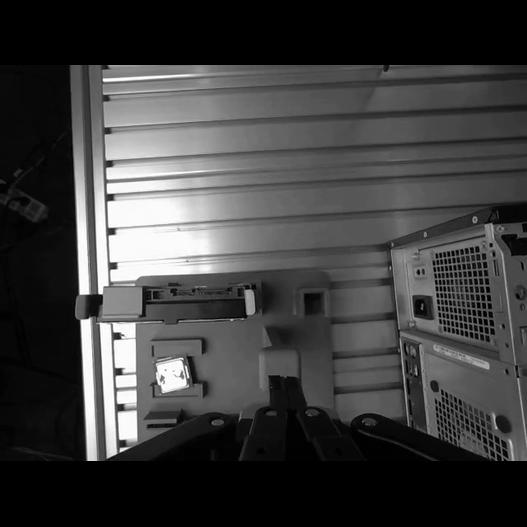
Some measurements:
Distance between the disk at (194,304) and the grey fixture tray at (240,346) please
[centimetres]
16.0 cm
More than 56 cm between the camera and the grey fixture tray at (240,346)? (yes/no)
no
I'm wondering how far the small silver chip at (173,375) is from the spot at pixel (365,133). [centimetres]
35.1 cm
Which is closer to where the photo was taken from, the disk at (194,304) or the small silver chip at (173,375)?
the disk
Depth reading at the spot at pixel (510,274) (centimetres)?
20.4 cm
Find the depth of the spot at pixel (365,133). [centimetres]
38.6 cm
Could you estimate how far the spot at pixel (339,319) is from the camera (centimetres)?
37.3 cm
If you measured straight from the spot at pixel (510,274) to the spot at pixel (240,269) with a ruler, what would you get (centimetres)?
25.0 cm
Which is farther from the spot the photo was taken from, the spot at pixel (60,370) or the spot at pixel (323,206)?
the spot at pixel (60,370)
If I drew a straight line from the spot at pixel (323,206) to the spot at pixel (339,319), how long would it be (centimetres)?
13.3 cm
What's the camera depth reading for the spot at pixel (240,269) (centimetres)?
37.4 cm
